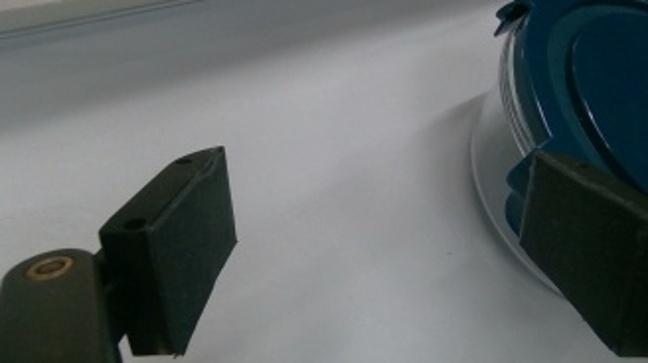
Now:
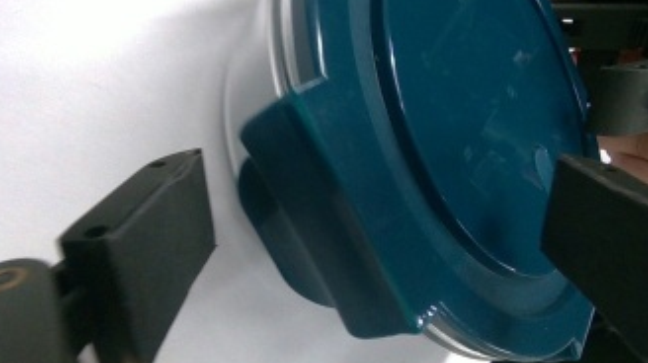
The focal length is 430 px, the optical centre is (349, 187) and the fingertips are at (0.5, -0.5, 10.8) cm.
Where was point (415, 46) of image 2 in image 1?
[609, 100]
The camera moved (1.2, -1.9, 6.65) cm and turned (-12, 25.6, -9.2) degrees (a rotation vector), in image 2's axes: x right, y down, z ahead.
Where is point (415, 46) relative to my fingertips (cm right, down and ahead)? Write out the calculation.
Match in image 1: (609, 100)
Lens distortion: small
With the camera's turn undone = (609, 100) rotated by (12, -25.6, 9.2) degrees = (414, 46)
Disparity in x = 414 − 415 = -1 px, too small to triangulate
Estimated depth ≈ 9.9 cm
Right of the camera = (x − centre x) × depth / focal length = (415 − 349) × 9.9 / 430 = 1.5 cm
Down from the camera = (y − centre y) × depth / focal length = (46 − 187) × 9.9 / 430 = -3.2 cm
Offset = (right, down, depth) − fingertips = (1.5, -3.2, 9.9) − (0.5, -0.5, 10.8) = (1.0, -2.7, -0.9) cm
Is that point where the fingertips would close? no
